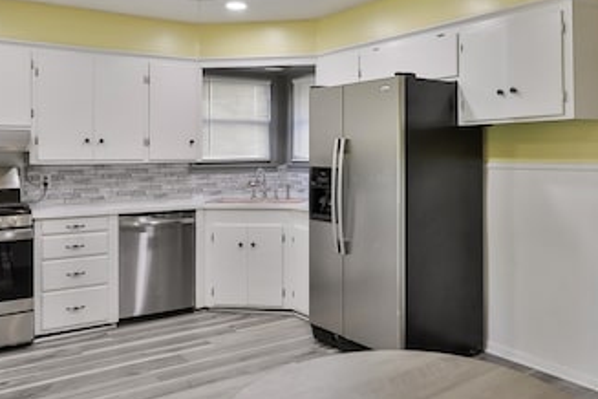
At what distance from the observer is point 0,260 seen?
4.12m

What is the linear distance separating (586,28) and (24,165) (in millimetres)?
3991

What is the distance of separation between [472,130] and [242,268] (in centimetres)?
218

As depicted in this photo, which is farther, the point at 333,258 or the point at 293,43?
the point at 293,43

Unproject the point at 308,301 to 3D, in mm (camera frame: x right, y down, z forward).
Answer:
(81, 764, 4612)

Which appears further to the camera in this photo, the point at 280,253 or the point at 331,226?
the point at 280,253

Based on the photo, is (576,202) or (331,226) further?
(331,226)

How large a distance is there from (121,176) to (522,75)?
3350 mm

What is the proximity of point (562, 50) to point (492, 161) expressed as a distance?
947mm

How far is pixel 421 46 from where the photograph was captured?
147 inches

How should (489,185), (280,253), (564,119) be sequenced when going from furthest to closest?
(280,253), (489,185), (564,119)

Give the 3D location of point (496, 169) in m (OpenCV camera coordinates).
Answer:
(1.26, -0.19, 3.66)

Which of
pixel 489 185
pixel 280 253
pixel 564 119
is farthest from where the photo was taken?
pixel 280 253

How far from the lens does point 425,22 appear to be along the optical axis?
3.72m

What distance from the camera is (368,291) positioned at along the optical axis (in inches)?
145

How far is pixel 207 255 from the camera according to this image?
4.86 m

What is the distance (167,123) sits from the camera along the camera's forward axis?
194 inches

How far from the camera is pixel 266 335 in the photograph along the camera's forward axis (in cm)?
430

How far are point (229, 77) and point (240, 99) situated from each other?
0.22m

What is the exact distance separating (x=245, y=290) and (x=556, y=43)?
3.02m

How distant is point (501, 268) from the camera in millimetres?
3697

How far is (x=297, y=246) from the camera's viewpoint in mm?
4709

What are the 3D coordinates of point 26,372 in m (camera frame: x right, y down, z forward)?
(-1.61, 1.01, 3.75)
